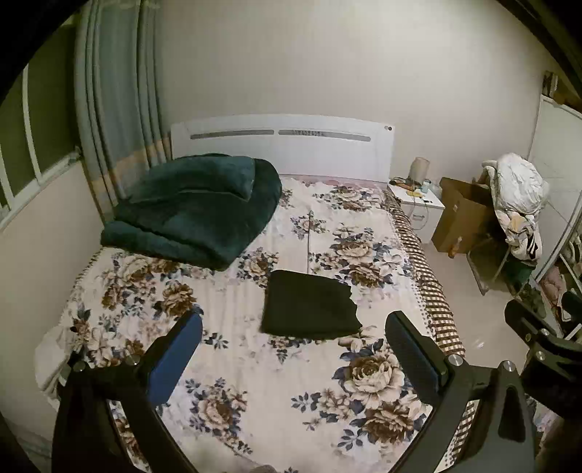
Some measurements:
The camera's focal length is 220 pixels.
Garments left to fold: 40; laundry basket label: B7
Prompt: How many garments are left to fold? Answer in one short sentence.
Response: There are 40 garments left to fold.

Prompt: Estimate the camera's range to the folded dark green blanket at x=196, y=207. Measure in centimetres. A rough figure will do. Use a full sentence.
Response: The distance between the lens and the folded dark green blanket at x=196, y=207 is 92 cm.

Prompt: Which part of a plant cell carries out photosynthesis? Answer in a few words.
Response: The chloroplast

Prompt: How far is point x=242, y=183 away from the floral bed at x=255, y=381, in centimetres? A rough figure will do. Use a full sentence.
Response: The real-world distance between point x=242, y=183 and the floral bed at x=255, y=381 is approximately 91 cm.

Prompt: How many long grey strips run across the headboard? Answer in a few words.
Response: Two strips

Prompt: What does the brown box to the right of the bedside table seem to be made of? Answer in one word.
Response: Cardboard

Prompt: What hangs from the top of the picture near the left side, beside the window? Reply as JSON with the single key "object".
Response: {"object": "curtain"}

